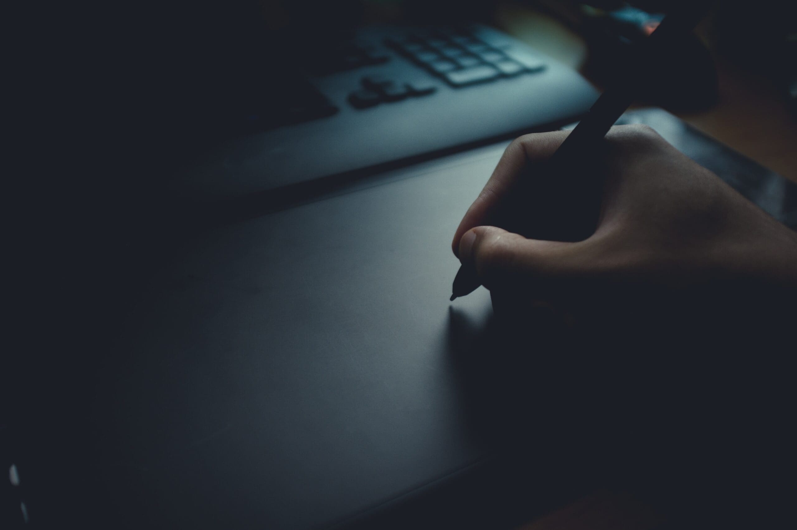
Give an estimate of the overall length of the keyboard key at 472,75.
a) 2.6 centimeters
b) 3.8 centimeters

b

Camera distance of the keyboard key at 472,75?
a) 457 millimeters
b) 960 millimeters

a

